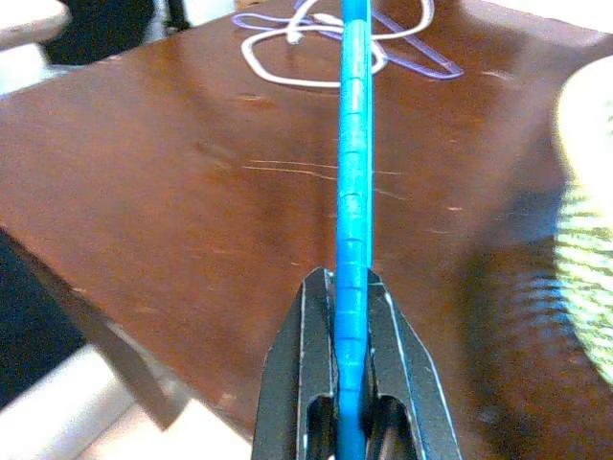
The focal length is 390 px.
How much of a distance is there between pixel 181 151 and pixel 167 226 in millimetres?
77

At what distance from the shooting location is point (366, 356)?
7.7 centimetres

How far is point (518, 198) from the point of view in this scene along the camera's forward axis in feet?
0.93

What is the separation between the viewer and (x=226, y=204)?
26.3 cm

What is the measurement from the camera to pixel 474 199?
0.28 metres

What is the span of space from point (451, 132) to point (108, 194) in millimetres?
274

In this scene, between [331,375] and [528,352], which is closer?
[331,375]

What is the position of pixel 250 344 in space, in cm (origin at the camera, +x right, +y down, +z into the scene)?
(-2.8, 5.7, 19.5)

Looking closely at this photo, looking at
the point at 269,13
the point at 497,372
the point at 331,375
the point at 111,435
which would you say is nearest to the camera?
the point at 331,375

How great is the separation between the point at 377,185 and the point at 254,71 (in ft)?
0.62

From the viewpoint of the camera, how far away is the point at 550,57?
46.1 centimetres

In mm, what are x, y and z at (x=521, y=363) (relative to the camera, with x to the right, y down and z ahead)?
(107, 67, 196)

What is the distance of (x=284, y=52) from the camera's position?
418 millimetres

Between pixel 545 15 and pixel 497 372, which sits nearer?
pixel 497 372

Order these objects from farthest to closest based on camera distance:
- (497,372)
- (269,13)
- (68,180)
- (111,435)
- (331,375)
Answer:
(111,435) > (269,13) > (68,180) > (497,372) > (331,375)

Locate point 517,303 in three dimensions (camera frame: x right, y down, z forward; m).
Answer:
(0.118, 0.041, 0.221)

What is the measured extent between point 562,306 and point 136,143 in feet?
1.01

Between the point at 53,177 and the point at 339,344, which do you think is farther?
the point at 53,177

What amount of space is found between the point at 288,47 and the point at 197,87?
123 millimetres

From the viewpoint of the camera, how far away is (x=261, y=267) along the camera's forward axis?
8.93 inches

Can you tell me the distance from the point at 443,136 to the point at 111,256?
10.60 inches

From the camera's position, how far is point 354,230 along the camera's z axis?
0.09 meters

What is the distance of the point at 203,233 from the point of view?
245 millimetres
